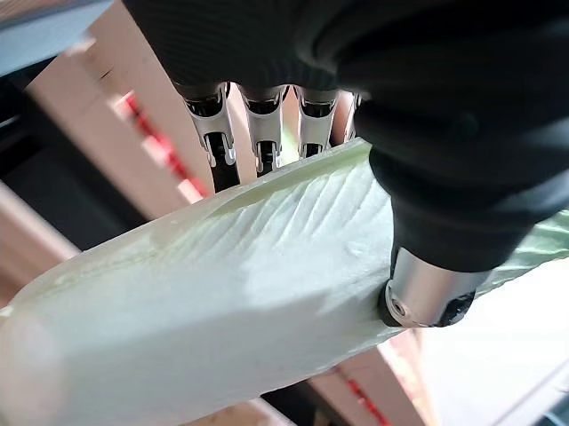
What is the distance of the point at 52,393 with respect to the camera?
103 mm

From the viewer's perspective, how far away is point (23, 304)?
0.11 meters

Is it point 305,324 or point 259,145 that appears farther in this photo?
point 259,145

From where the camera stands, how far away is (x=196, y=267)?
100 mm

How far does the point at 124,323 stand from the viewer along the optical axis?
4.06 inches

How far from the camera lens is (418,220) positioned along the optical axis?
6.3 centimetres

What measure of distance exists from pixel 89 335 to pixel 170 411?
0.04 metres

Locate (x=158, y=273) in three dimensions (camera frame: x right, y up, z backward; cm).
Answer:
(-4.8, -1.6, -10.2)

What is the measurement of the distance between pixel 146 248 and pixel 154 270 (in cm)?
1.1

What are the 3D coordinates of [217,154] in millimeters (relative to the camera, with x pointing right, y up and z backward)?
(-40, 41, -152)

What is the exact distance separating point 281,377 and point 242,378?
0.02 metres

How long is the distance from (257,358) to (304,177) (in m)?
0.07

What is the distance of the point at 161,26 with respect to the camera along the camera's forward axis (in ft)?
0.21

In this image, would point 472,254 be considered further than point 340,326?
No

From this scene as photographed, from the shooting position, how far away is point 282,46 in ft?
0.20

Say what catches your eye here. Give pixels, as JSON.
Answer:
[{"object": "cabbage", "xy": [222, 302]}]

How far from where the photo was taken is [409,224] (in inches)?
2.60

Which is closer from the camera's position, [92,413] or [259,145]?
[92,413]
